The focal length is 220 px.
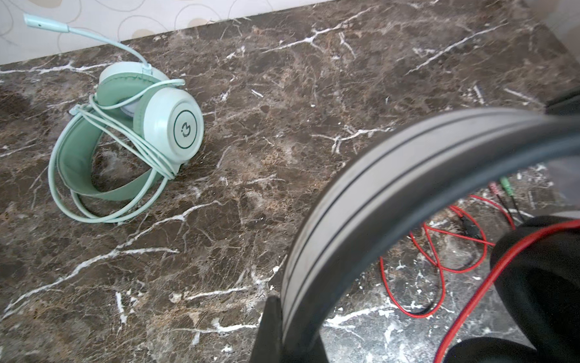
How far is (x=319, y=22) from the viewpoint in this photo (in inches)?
18.35

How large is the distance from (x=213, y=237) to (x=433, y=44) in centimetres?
54.0

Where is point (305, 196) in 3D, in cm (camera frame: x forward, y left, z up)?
(33.9, -2.4, -2.2)

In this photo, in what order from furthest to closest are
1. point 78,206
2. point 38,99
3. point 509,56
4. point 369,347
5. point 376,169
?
point 509,56, point 38,99, point 78,206, point 369,347, point 376,169

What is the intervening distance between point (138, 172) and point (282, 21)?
1.292 feet

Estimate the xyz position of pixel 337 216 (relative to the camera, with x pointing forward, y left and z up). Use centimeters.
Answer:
(6.5, -1.4, -1.0)

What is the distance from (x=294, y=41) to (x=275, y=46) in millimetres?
39

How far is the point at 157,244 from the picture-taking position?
0.31 meters

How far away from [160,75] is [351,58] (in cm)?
33.9

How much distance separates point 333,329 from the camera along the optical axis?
0.28 m

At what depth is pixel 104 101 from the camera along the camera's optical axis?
0.956 ft

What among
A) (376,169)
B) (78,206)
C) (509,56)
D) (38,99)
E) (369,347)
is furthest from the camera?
(509,56)

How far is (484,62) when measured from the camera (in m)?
0.44

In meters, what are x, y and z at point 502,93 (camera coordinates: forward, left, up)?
(0.414, -0.393, 0.151)

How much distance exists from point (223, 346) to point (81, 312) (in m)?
0.19

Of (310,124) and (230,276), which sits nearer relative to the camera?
(230,276)

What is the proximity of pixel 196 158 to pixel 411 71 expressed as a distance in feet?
1.40

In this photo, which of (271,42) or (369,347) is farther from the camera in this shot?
(271,42)

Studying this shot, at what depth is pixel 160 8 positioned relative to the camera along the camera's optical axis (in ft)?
1.37

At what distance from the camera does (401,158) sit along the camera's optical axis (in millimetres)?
63

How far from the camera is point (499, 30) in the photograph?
1.539 ft

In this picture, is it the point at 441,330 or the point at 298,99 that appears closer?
the point at 441,330

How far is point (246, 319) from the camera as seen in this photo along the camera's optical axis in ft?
0.93
